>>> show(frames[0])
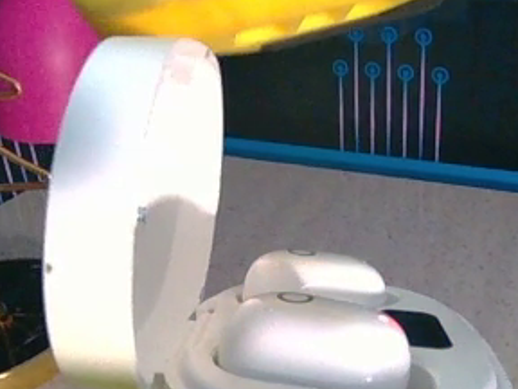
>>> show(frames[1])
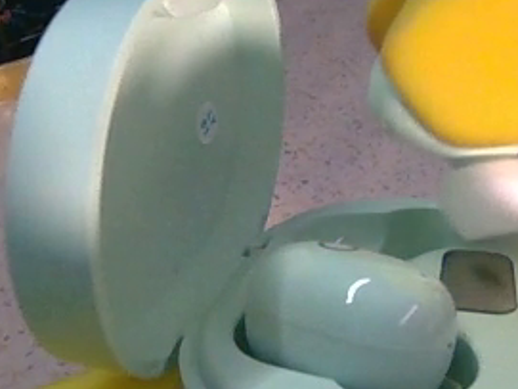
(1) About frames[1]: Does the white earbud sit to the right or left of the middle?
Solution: Right
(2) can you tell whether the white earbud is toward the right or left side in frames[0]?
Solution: Right
